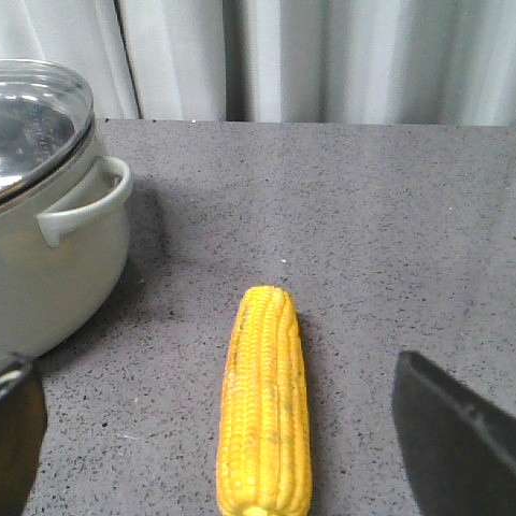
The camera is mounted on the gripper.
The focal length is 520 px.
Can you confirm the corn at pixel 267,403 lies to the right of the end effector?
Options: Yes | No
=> Yes
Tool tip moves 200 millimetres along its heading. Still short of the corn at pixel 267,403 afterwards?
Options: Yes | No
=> No
